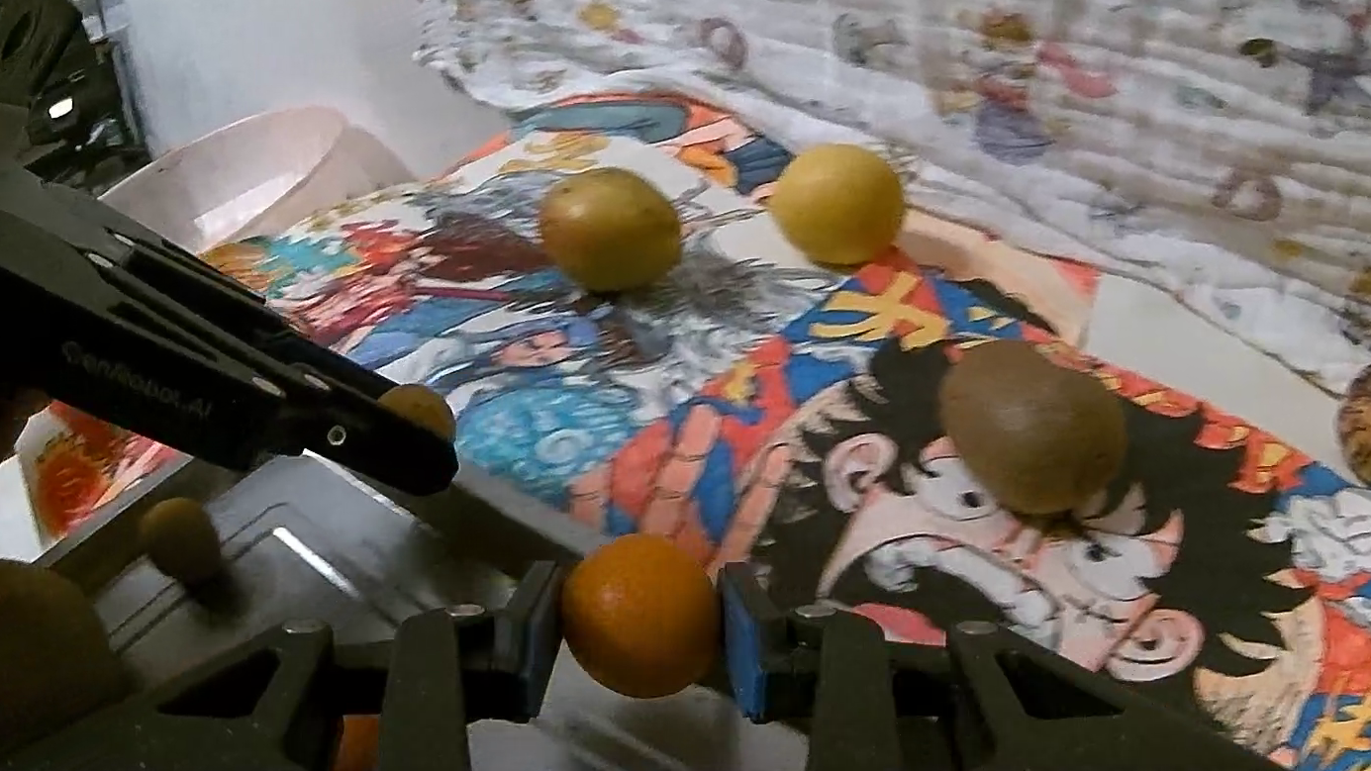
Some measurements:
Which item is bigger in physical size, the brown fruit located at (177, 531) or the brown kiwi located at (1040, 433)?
the brown kiwi
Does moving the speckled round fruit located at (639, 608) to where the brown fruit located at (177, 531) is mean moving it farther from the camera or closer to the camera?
farther
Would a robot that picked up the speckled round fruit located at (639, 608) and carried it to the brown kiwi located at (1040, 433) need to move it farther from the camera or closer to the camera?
farther
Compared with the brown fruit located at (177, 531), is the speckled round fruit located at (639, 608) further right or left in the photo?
right
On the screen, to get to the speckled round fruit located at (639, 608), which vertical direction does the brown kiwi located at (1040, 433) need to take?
down
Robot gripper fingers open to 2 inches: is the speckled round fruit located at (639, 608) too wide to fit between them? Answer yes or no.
no
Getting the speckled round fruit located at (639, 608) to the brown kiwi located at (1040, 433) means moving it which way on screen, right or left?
right
